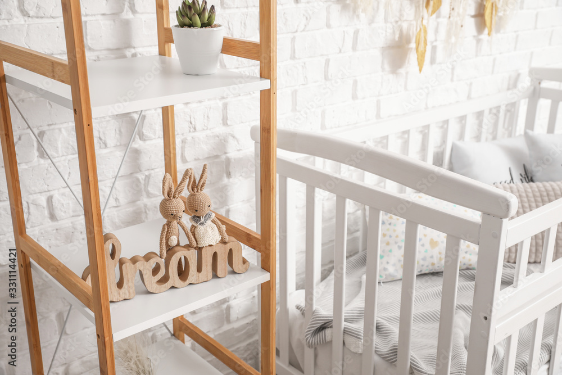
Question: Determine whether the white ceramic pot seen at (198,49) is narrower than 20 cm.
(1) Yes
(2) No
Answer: 1

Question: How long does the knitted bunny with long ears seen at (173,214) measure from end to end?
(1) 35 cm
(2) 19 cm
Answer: 2

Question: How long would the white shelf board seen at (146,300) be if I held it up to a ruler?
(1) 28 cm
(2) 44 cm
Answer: 2

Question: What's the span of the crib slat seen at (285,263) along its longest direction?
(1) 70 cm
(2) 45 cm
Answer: 2

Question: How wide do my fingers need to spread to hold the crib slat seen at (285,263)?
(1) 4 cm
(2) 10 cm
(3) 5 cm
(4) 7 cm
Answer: 1

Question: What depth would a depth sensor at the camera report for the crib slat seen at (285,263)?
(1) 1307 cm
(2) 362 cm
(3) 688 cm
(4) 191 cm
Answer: 4

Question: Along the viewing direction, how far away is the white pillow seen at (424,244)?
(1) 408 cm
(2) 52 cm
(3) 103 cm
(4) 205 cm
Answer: 4

